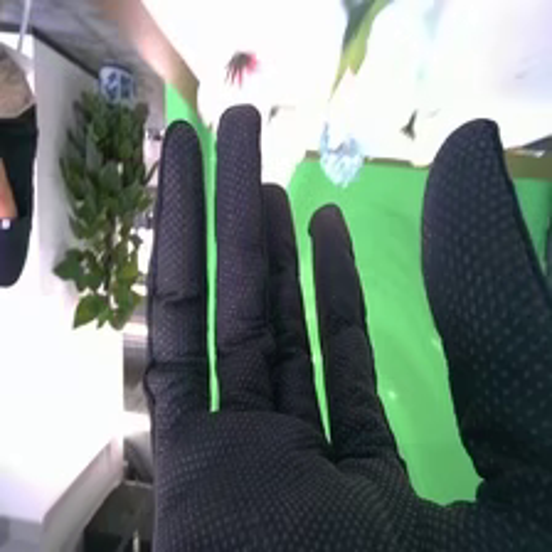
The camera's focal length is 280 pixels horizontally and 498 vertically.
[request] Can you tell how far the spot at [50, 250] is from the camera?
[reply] It's roughly 237.6 cm from the lens.
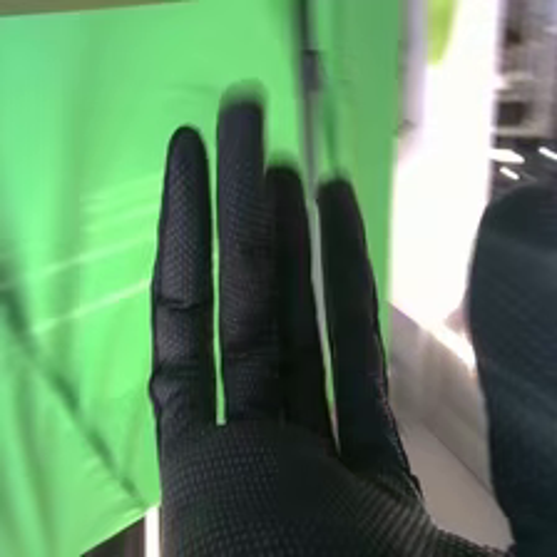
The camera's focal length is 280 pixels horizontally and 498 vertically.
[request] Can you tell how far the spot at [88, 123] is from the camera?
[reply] It's roughly 92.2 cm from the lens.
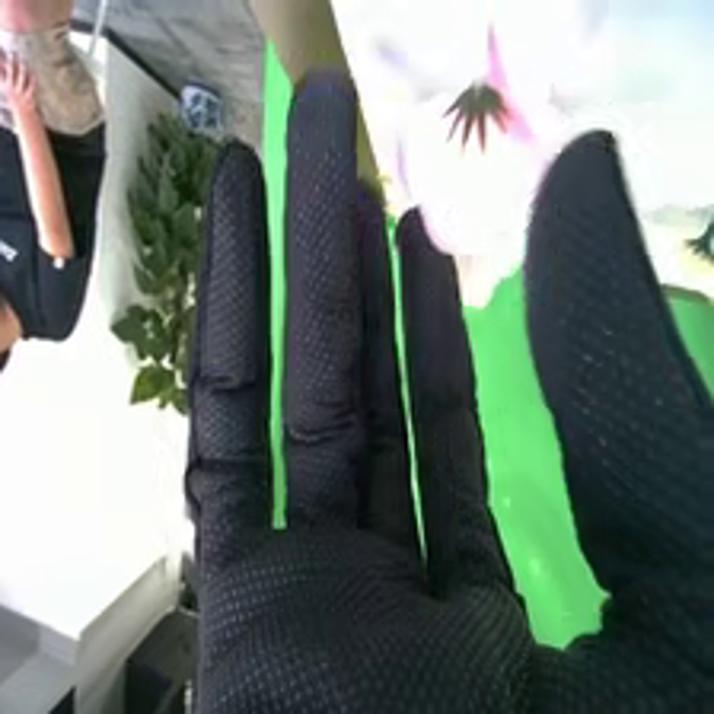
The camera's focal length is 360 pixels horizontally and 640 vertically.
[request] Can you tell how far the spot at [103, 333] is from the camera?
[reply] It's roughly 248.3 cm from the lens.
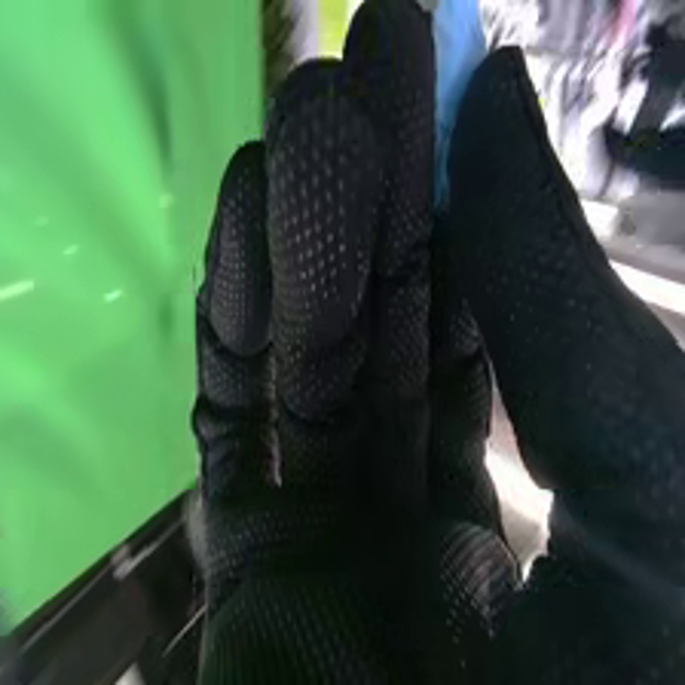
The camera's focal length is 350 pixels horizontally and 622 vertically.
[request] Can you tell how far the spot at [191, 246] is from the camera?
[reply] It's roughly 118.6 cm from the lens.
